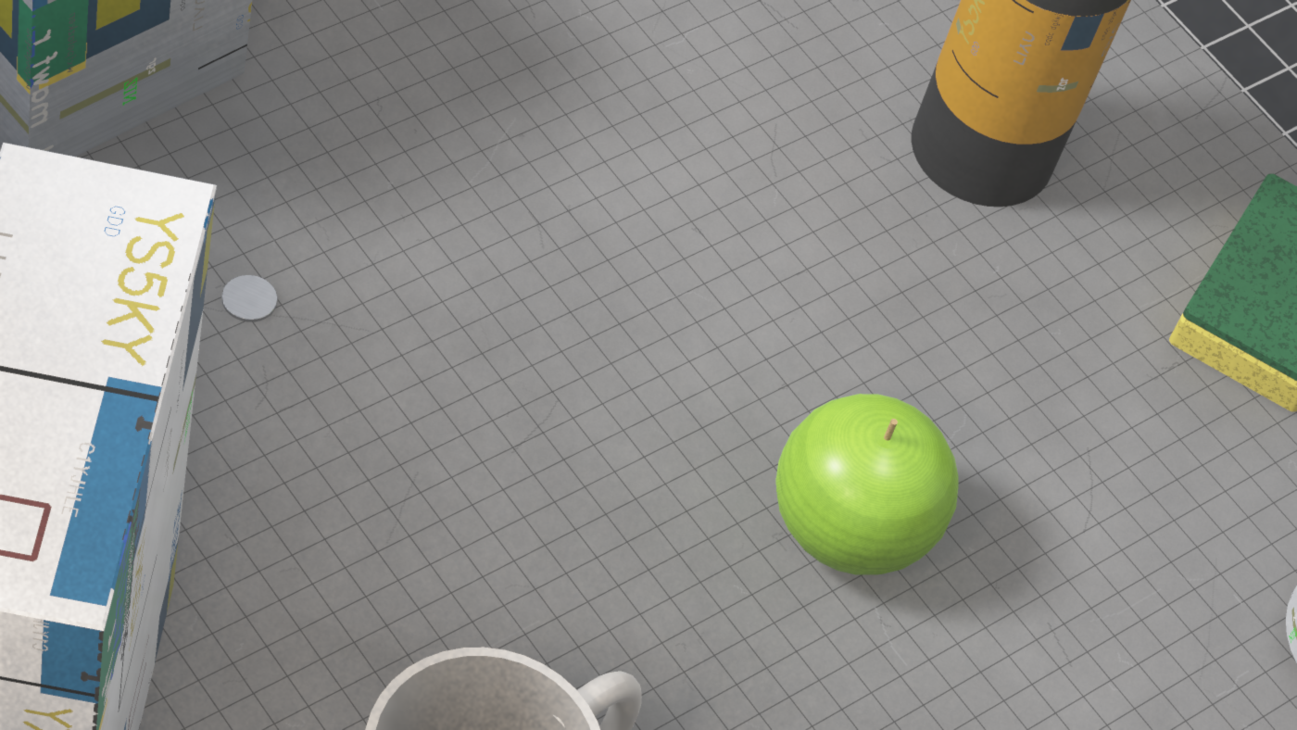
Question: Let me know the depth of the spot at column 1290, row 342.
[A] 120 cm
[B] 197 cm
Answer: [A]

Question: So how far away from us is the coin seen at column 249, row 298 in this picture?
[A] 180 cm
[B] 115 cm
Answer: [B]

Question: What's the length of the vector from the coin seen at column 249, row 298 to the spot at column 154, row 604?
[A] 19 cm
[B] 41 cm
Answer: [A]

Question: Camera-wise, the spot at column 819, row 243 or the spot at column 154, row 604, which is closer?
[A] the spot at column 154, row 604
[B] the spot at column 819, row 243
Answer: [A]

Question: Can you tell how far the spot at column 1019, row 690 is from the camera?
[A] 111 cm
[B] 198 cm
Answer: [A]

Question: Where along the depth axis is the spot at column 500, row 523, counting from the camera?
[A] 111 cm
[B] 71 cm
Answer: [A]

